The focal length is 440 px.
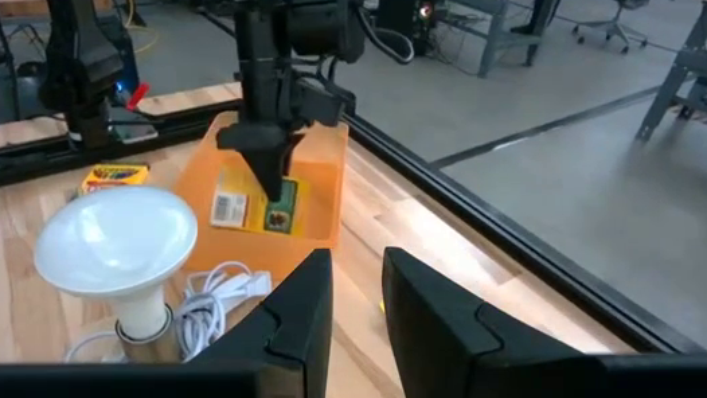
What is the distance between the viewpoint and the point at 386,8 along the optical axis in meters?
3.503

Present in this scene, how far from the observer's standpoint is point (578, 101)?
316.3cm

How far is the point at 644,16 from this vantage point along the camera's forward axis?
4.399m

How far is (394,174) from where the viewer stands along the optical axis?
650 millimetres

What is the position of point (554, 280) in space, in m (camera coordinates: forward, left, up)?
(0.492, -0.218, -0.089)

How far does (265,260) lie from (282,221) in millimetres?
73

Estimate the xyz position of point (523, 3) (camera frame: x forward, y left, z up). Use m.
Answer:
(3.668, -1.388, 1.605)

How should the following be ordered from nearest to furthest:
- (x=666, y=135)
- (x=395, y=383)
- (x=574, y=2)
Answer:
(x=395, y=383)
(x=666, y=135)
(x=574, y=2)

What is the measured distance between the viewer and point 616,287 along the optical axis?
1721 millimetres

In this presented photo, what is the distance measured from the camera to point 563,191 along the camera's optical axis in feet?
7.277

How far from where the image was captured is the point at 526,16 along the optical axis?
145.85 inches

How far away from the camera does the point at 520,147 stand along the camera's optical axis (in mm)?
2552

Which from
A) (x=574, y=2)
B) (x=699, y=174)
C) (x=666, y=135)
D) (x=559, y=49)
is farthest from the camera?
(x=574, y=2)

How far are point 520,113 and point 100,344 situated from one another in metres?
2.945

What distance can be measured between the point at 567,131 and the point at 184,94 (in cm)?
255.5

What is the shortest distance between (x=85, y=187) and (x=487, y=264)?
1.652 feet

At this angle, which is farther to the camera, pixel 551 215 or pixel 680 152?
pixel 680 152

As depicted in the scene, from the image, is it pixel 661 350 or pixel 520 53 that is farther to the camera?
pixel 520 53

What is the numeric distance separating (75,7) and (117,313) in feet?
1.295

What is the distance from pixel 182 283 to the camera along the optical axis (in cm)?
44.1

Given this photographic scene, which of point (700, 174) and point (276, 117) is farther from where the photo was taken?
point (700, 174)

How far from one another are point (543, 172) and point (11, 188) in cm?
231.9

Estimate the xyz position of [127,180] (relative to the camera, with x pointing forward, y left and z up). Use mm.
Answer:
(553, 296, 24)
